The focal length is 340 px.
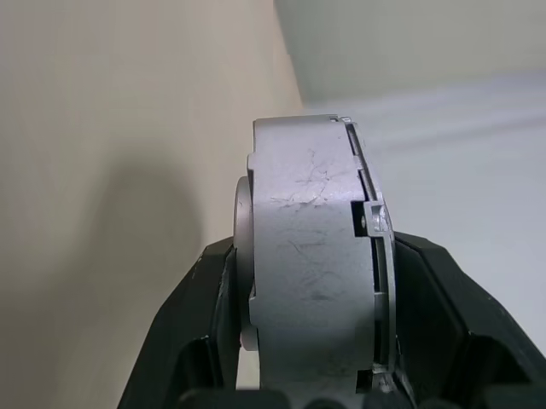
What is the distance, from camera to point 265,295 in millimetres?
75

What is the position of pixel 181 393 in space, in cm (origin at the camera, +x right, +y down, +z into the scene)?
(-1.7, 3.4, 6.1)

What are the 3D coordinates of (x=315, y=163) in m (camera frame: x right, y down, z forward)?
(0.011, -0.012, 0.091)

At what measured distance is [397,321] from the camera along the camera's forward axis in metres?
0.079

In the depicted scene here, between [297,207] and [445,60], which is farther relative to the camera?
[445,60]

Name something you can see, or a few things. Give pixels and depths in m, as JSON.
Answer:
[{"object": "lid", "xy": [380, 256], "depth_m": 0.077}, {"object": "motor housing", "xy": [302, 256], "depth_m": 0.076}]

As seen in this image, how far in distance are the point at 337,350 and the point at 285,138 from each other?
0.059 m

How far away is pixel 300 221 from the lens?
0.079 meters

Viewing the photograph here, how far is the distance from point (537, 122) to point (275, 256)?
103.4 cm

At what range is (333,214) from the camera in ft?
0.261

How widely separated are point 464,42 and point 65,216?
1020 millimetres

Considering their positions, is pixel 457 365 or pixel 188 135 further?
pixel 188 135

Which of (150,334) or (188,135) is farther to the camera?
(188,135)

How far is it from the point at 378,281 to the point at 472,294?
1.8cm

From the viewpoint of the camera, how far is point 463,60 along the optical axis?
2.910 ft

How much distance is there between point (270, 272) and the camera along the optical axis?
2.98 inches

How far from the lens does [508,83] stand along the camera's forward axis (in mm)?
893

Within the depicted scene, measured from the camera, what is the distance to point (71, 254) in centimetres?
10.6
